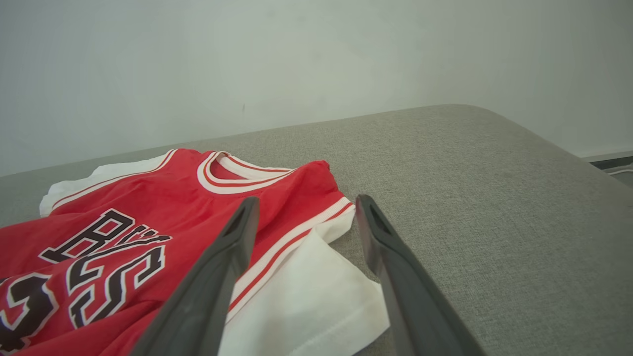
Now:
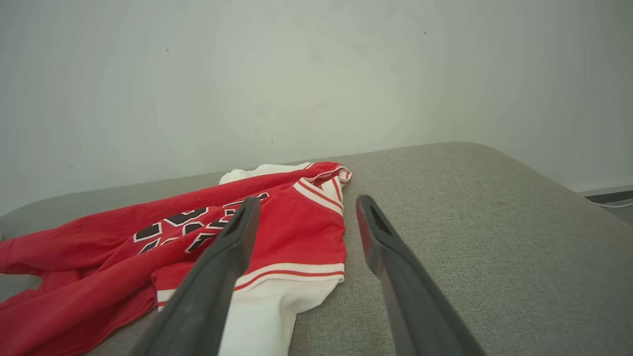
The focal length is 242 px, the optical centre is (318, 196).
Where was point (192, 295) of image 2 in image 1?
on the gripper
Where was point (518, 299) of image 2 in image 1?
[536, 302]
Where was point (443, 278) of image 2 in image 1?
[442, 275]
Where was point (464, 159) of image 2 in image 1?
[461, 124]
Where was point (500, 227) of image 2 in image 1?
[509, 205]
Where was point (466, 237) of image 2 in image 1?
[468, 220]
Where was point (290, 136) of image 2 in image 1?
[263, 99]
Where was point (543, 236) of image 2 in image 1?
[560, 216]
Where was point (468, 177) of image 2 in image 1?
[467, 145]
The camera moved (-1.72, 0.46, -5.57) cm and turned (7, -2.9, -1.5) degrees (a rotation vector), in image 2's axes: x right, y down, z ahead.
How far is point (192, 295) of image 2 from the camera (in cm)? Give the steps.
Same point in image 1: it moves with the camera, so can't triangulate
Depth ~ 6.5 cm
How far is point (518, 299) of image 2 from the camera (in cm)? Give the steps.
Same point in image 1: (536, 302)
Lens distortion: too large to triangulate
Depth ~ 18.1 cm
